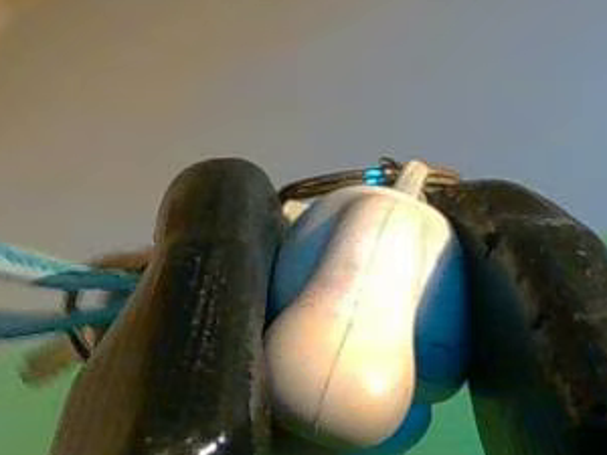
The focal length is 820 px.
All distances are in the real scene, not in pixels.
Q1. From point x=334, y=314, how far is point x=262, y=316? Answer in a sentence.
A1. The 3D distance between point x=334, y=314 and point x=262, y=316 comes to 0.007 metres.

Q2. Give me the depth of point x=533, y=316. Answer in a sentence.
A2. Measured from the camera, point x=533, y=316 is 0.068 metres away.

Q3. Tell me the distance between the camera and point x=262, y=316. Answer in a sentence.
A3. The camera is separated from point x=262, y=316 by 0.071 metres.

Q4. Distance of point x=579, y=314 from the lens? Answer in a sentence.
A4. The estimated depth of point x=579, y=314 from the camera is 0.065 metres.

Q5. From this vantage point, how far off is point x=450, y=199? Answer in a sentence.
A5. Looking through the camera, point x=450, y=199 is about 0.088 metres away.

